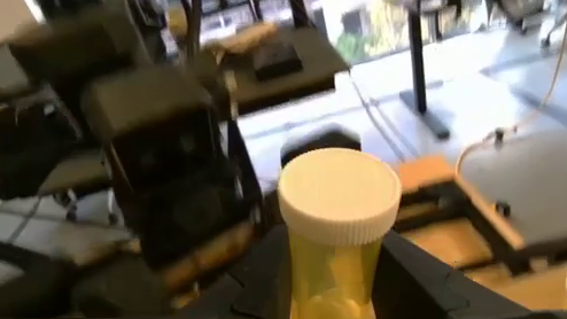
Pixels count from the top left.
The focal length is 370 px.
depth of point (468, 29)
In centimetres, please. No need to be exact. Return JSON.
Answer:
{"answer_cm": 339}
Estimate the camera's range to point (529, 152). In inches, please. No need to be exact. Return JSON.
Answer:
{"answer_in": 77}
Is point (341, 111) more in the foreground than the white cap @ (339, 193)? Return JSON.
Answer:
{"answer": false}
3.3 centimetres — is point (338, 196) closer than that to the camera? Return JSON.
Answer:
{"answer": false}
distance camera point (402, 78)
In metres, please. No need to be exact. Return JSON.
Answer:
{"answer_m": 3.10}
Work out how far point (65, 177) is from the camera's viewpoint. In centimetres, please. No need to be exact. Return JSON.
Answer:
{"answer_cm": 90}
